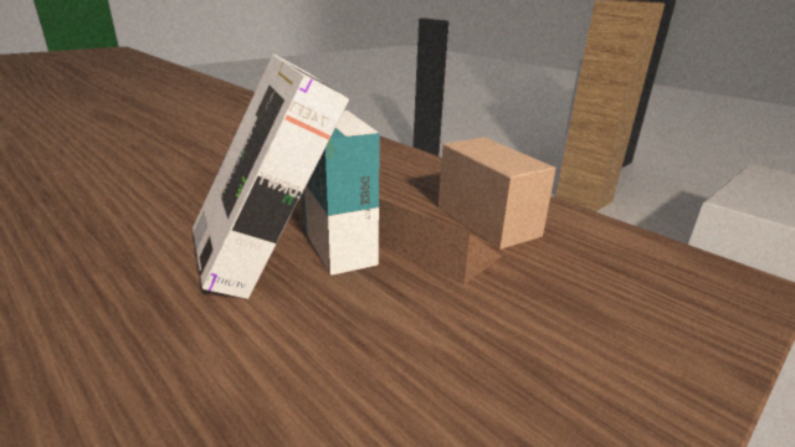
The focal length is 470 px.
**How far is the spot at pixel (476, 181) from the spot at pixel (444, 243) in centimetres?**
Approx. 7.1 cm

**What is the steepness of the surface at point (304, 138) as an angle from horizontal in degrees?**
Approx. 90°

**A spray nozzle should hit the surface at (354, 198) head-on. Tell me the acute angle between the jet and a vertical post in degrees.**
Approx. 90°

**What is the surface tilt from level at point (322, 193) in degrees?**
Approx. 90°

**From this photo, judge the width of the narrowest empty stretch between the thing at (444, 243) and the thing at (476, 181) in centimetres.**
Approx. 0.6 cm

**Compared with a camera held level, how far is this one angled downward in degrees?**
Approx. 27°

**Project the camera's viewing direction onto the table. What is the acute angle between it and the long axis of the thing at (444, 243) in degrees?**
Approx. 50°

